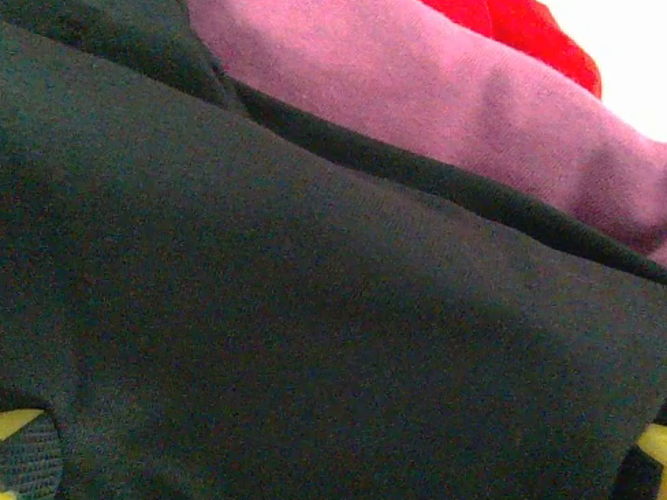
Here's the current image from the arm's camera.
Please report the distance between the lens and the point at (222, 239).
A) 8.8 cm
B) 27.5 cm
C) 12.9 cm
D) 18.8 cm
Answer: A
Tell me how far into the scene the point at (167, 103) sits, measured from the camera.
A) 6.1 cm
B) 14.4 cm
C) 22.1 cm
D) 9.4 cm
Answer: D
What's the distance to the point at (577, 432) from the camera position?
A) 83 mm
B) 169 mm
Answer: A
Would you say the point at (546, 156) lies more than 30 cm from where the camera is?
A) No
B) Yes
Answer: A
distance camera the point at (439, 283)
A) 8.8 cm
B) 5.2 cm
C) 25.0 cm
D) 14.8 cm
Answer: A
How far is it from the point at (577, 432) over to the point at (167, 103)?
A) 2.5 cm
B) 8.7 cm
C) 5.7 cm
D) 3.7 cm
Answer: B
